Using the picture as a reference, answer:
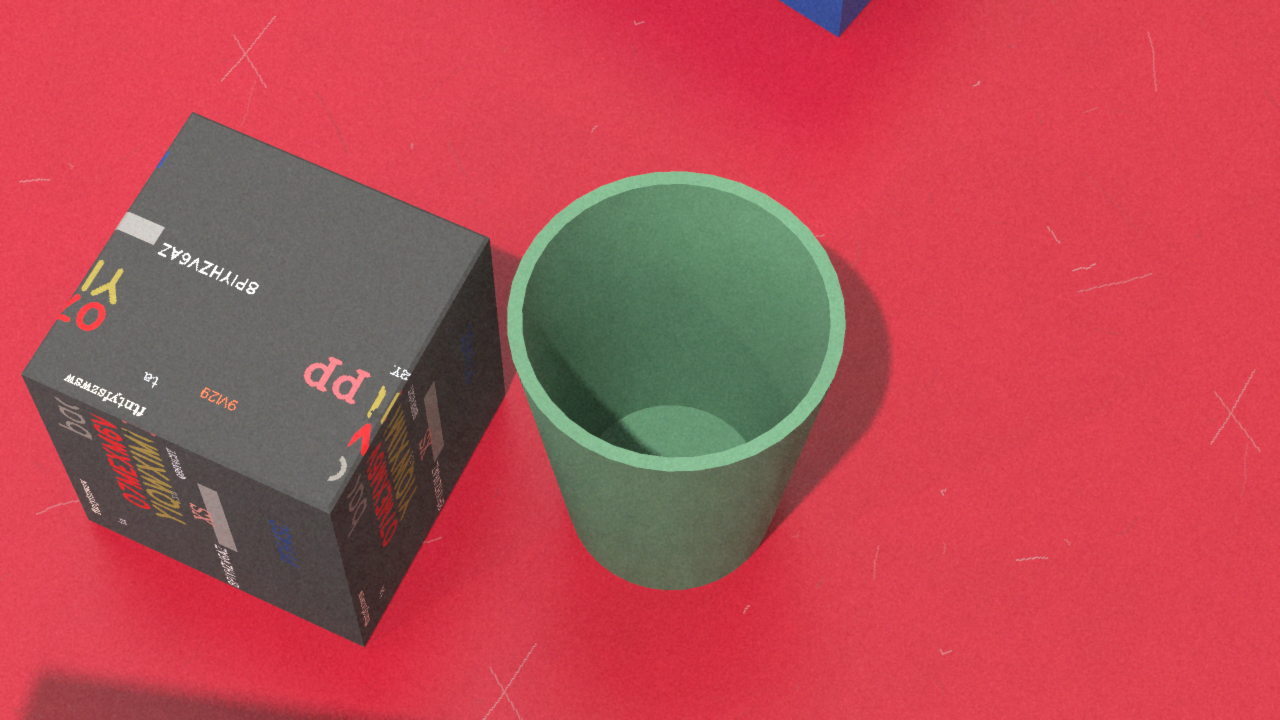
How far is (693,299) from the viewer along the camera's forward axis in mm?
579

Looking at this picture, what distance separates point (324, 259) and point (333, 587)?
0.07 m

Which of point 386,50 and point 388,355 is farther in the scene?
point 386,50

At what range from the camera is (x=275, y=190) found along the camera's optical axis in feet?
1.83

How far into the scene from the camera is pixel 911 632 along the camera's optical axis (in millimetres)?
595

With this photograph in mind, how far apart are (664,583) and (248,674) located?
9.5 cm

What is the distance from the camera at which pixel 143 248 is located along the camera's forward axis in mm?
551

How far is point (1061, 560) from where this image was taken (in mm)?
603

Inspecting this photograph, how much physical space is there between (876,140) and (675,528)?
14.3 centimetres

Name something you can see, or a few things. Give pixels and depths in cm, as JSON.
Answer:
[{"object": "cup", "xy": [674, 367], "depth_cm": 60.2}]

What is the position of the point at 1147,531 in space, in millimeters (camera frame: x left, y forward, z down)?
(-116, 606, 39)

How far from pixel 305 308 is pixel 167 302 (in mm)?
28

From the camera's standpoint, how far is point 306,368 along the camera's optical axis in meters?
0.54

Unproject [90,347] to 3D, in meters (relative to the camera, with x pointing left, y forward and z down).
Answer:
(0.112, 0.541, -0.003)

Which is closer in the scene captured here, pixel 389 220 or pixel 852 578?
pixel 389 220

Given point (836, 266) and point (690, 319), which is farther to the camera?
point (836, 266)

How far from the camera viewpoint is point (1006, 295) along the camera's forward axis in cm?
63.3

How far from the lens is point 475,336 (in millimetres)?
574
